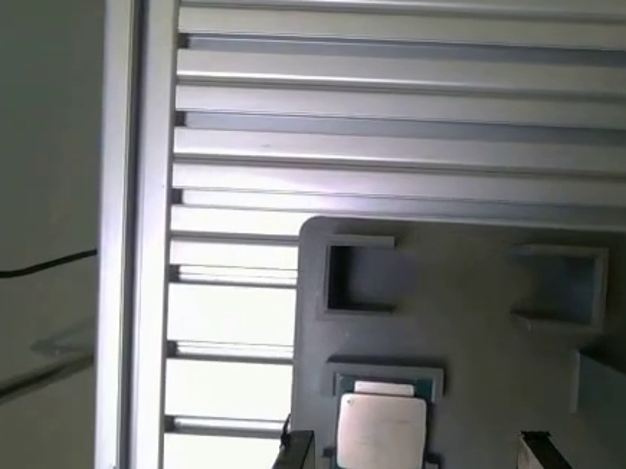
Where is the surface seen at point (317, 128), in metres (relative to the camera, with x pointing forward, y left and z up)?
(0.297, -0.003, 0.054)

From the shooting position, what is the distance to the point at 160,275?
304mm

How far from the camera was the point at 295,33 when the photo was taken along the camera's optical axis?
0.299 m

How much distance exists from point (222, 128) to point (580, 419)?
0.235 m

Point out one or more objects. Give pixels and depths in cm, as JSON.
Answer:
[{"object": "cpu", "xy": [382, 433], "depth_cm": 26.6}]

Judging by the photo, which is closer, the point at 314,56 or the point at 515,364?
the point at 515,364

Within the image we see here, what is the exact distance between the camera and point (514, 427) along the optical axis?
0.894ft

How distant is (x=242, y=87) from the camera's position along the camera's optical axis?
0.302m

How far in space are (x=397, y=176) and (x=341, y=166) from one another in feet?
0.096

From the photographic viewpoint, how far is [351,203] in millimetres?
293

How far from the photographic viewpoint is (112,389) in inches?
11.93

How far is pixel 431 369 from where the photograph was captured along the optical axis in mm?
268

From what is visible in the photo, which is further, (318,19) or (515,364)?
(318,19)

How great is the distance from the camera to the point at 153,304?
304mm

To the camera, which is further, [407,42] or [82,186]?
[82,186]

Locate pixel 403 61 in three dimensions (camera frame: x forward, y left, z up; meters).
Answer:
(0.292, -0.046, 0.088)

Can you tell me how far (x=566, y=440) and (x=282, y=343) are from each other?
0.503 feet

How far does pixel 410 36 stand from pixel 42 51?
1134 millimetres
